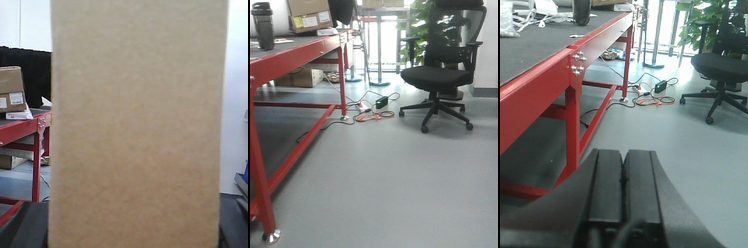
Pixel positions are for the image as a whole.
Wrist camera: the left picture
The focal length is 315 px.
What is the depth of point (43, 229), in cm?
8.6
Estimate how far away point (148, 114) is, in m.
0.081
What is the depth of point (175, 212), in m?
0.082
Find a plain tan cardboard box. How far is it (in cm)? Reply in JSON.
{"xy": [138, 146], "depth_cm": 8.1}
